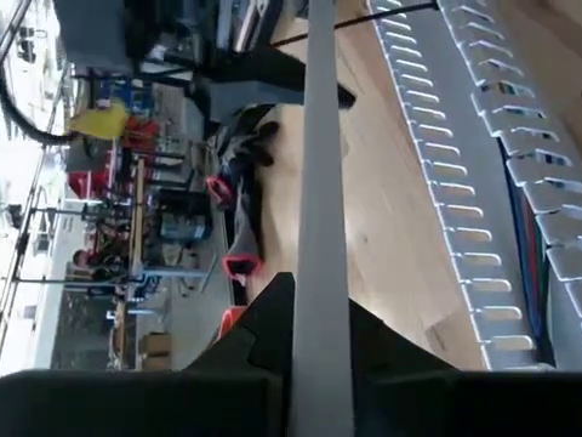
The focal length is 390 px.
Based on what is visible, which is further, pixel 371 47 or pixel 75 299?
pixel 75 299

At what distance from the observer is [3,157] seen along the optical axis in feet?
10.018

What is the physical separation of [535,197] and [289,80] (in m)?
0.140

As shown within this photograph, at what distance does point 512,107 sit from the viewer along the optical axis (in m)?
0.208

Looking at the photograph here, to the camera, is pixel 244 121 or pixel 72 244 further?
pixel 72 244

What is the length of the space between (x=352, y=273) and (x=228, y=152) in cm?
36.9

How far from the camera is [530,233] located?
0.675ft

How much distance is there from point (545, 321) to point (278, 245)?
1.190 ft

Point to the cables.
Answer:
(529, 243)

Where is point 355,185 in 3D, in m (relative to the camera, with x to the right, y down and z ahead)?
(0.060, -0.031, 0.376)

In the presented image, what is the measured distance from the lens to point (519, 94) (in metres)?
0.216

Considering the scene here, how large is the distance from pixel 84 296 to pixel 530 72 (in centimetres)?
359.7

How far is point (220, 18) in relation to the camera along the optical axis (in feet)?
0.692

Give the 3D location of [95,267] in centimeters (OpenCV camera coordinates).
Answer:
(-161.9, 40.6, 312.4)

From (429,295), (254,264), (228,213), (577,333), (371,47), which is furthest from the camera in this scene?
(228,213)

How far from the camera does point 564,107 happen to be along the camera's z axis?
210mm

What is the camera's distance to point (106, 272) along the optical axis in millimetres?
3155

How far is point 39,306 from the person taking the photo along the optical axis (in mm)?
3125
